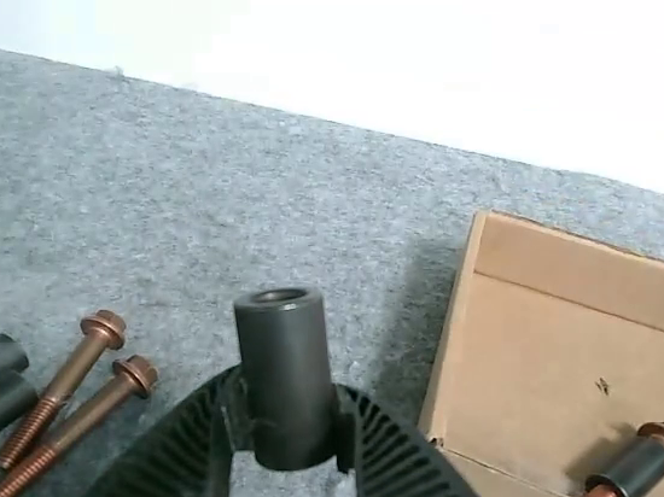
* **the sleeve depth:** 10 cm
* **the sleeve span:** 4 cm
